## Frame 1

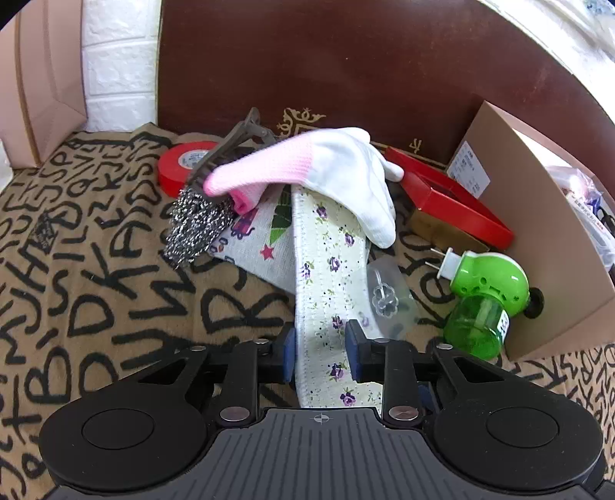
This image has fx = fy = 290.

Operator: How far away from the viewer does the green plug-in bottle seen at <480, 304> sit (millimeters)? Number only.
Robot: 169
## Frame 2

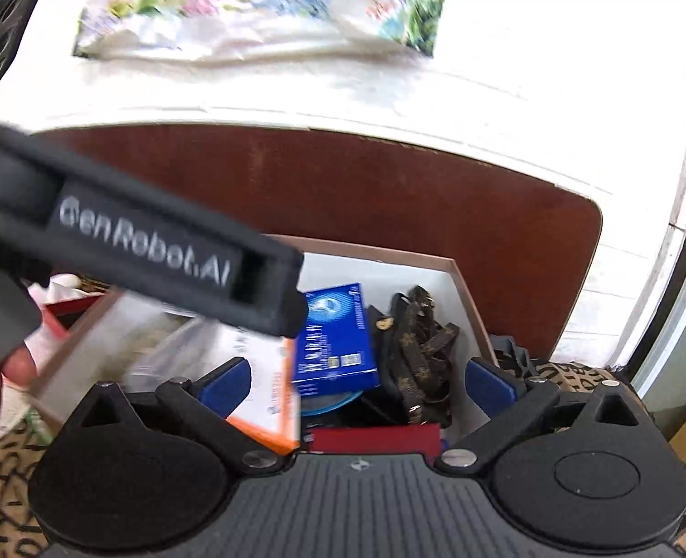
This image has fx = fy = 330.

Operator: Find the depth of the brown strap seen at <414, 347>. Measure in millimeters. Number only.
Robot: 237
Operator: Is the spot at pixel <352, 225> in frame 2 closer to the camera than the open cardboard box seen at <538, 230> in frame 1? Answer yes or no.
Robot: No.
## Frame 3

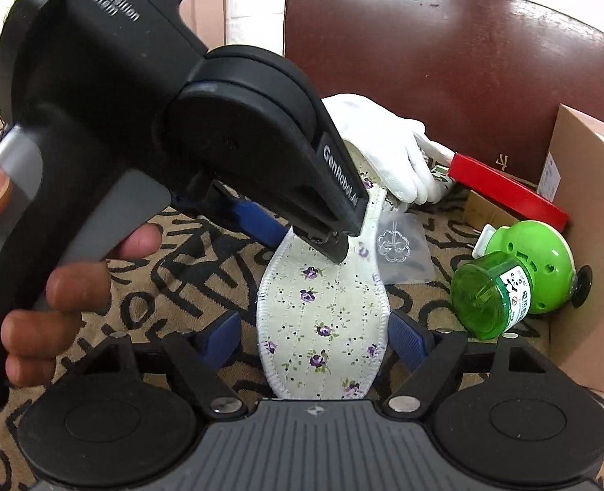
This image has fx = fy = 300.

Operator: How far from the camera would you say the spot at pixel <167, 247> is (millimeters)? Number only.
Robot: 214
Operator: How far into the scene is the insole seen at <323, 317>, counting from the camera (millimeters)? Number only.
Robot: 132
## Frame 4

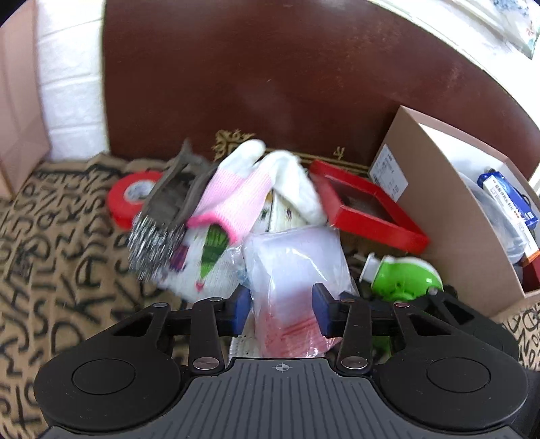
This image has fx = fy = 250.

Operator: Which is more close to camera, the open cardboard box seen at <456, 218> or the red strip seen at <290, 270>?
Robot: red strip
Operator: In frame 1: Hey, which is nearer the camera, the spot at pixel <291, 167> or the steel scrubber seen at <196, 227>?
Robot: spot at pixel <291, 167>
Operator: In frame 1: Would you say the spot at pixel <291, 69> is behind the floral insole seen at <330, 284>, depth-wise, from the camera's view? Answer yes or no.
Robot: Yes.
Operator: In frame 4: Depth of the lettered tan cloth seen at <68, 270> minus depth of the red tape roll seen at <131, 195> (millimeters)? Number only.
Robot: -53
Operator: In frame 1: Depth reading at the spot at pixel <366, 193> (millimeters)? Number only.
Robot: 151
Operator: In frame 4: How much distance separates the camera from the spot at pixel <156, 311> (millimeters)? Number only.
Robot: 87
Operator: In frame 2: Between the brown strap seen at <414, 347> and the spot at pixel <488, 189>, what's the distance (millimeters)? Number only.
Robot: 191
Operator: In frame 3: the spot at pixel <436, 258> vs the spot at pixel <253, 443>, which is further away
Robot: spot at pixel <436, 258>
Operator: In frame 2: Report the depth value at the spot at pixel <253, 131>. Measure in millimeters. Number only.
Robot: 312
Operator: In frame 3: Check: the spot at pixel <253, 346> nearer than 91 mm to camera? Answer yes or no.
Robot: No.
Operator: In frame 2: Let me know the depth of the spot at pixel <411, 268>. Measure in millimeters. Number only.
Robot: 345
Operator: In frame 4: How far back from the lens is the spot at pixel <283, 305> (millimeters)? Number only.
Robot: 137
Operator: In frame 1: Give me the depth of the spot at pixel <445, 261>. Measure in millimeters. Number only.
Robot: 212
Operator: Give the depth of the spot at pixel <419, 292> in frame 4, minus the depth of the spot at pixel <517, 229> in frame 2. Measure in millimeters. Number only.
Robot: -156
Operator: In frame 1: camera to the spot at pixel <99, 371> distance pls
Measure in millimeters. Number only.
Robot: 119
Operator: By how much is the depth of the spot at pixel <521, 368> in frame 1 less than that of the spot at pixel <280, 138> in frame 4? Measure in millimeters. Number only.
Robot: 112
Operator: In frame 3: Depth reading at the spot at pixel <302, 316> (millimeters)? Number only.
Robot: 133
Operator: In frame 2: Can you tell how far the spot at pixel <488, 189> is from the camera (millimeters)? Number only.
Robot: 318
